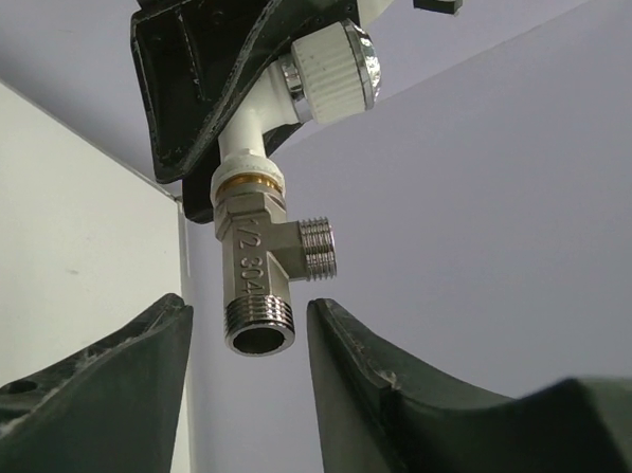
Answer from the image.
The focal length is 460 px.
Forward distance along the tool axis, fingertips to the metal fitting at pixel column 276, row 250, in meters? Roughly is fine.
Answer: About 0.01 m.
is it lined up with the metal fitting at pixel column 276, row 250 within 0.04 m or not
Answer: Yes.
